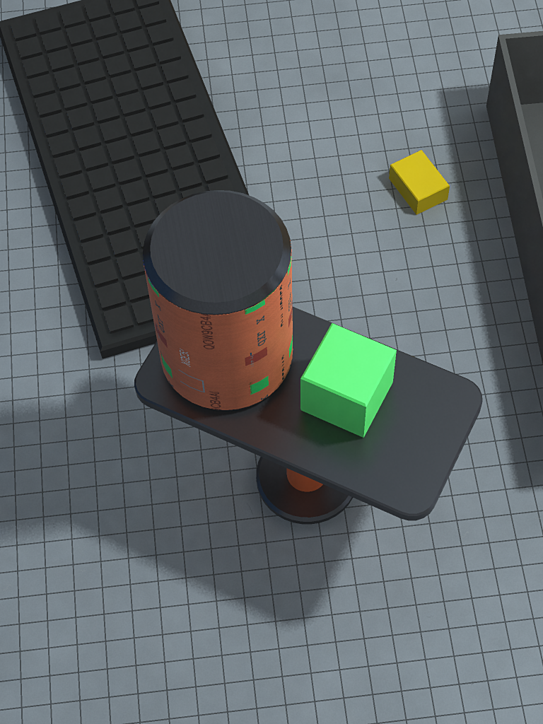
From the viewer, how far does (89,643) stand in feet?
2.774

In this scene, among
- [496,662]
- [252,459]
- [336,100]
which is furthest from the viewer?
[336,100]

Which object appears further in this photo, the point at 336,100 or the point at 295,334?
the point at 336,100

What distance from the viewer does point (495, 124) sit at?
100.9 centimetres

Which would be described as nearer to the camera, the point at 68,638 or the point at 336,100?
the point at 68,638

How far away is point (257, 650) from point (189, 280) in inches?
10.07

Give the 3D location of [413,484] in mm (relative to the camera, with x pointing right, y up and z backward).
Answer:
(76, -65, -763)

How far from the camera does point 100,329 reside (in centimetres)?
93.6

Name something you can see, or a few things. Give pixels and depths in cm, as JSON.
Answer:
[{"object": "can", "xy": [221, 298], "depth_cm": 69.3}, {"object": "cube", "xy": [347, 380], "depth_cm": 75.1}]

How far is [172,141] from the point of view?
39.63 inches

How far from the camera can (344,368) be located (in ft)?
2.476

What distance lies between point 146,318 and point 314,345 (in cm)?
16.8

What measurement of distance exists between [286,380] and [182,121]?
29.6 centimetres

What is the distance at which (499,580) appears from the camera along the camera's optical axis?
2.822ft

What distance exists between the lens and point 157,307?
719mm

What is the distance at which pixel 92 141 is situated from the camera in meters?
1.008

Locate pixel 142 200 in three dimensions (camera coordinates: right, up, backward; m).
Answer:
(-0.089, 0.111, -0.984)

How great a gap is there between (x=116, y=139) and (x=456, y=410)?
1.182ft
